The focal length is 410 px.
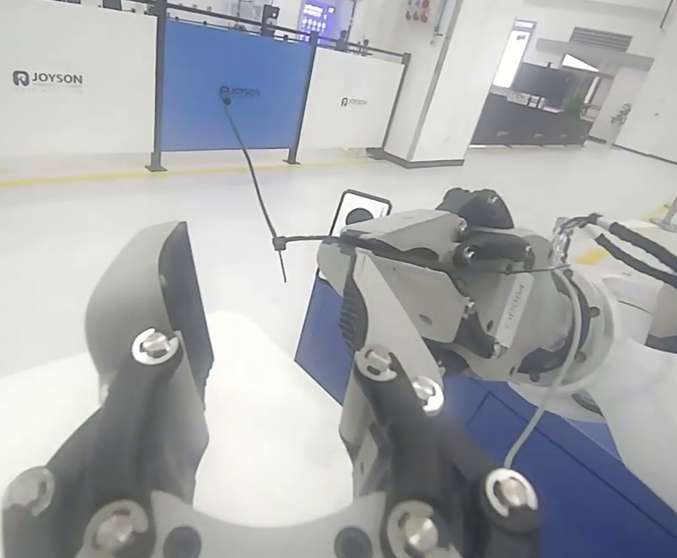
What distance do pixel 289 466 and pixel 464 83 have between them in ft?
15.65

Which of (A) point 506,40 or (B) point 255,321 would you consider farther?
(A) point 506,40

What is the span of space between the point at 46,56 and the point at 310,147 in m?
2.38

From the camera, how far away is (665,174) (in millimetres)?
5852

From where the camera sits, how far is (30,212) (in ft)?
6.62

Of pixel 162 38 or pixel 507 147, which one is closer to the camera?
pixel 162 38

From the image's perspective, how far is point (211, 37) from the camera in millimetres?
2759

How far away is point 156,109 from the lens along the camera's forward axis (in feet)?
8.99

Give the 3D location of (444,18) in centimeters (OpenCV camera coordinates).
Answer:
(103.5, -252.0, 396.3)

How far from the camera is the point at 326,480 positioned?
0.47 metres

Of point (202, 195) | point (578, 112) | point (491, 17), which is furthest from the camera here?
point (578, 112)

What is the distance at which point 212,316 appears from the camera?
646 millimetres

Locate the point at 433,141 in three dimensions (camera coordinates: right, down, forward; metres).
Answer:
(1.053, -1.534, 4.640)

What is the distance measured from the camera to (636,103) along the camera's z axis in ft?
20.08

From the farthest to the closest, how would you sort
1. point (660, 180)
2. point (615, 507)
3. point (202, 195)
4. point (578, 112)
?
1. point (578, 112)
2. point (660, 180)
3. point (202, 195)
4. point (615, 507)

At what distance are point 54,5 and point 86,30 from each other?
21.4 centimetres

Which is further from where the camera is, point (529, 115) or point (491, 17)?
point (529, 115)

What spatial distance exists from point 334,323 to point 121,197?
7.691ft

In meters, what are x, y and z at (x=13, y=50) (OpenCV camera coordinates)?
(-1.861, -1.322, 1.970)

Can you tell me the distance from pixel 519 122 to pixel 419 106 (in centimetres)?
251.8

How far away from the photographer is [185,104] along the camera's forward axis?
288.1 cm

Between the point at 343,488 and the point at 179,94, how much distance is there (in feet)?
10.11

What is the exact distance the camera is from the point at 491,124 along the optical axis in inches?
232.89
